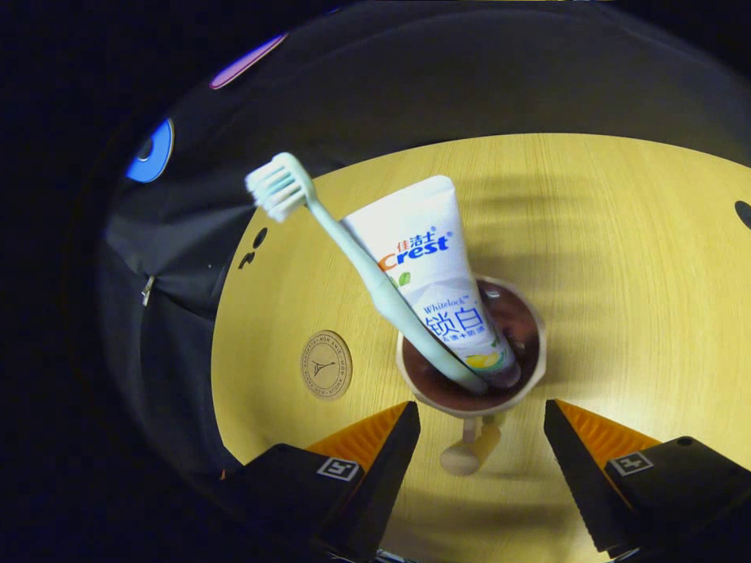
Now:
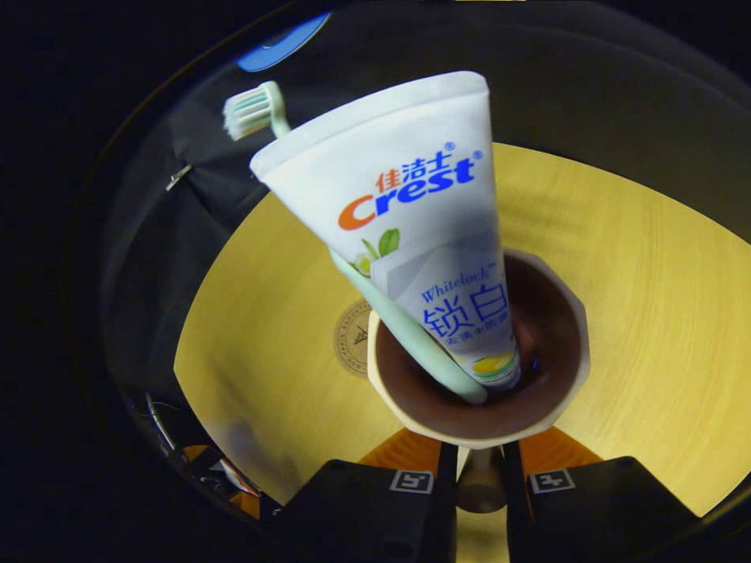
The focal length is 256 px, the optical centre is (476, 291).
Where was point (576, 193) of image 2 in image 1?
[475, 154]
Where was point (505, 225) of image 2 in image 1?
hidden
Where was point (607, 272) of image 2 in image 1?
[534, 219]
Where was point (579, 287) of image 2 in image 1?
[508, 246]
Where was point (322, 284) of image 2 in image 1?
[283, 335]
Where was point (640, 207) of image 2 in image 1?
[550, 141]
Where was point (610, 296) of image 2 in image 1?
[548, 243]
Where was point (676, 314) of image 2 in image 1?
[638, 236]
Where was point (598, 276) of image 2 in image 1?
[526, 227]
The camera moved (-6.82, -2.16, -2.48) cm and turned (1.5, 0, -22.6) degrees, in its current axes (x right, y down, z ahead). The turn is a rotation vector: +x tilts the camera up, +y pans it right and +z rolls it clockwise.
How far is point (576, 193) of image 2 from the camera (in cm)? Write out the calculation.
In image 1: (475, 154)
Lens distortion: too large to triangulate
Depth by eye ≈ 32.8 cm
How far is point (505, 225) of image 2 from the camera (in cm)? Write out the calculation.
In image 1: hidden, so can't triangulate
Depth by eye ≈ 31.4 cm
